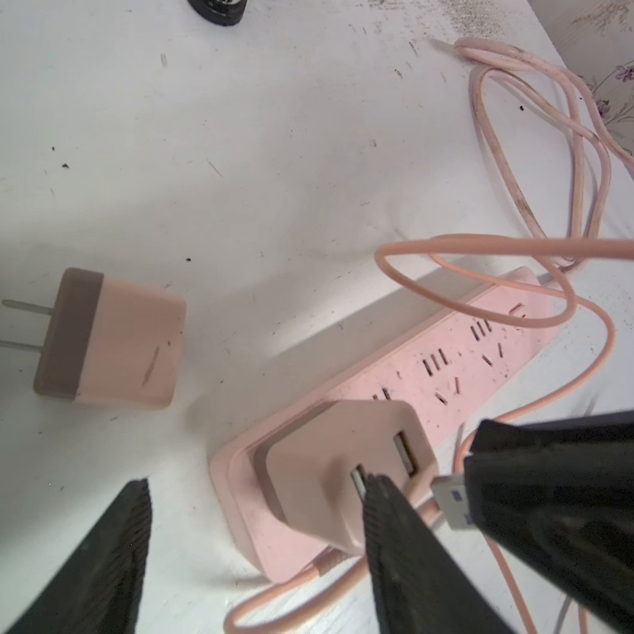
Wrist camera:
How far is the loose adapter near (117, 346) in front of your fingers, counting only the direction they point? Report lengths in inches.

2 inches forward.

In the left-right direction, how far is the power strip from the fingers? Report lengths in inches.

About 3 inches to the right.

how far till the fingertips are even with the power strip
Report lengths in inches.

Looks like 3 inches.

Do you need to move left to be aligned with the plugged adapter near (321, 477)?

no

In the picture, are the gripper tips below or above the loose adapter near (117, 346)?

In the picture, the gripper tips are below the loose adapter near (117, 346).

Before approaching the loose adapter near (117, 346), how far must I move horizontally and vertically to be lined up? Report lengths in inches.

Go 2 inches to the left and 0 inches up.

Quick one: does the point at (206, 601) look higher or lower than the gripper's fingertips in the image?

In the image, the point at (206, 601) appears lower than the gripper's fingertips.

